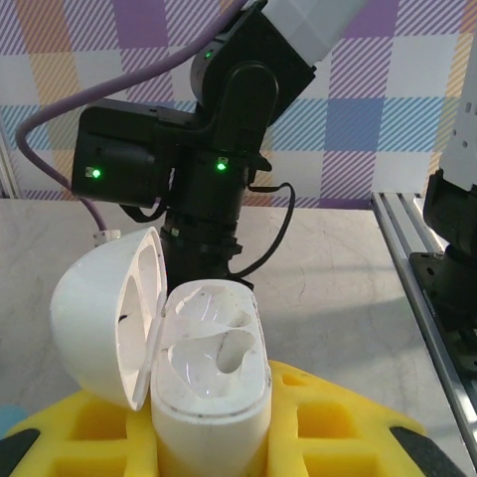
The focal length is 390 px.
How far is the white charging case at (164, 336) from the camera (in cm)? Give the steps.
Actual span ≈ 4.5 cm
Opposite edges: (87, 253), (263, 444)
Span in the image = sqrt((263 - 87)^2 + (444 - 253)^2) = 260 px
Depth = focal length * actual span / span in the image = 390 * 4.5 / 260 = 6.8 cm
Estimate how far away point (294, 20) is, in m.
0.228
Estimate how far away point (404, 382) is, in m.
0.340
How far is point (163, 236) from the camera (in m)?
0.296
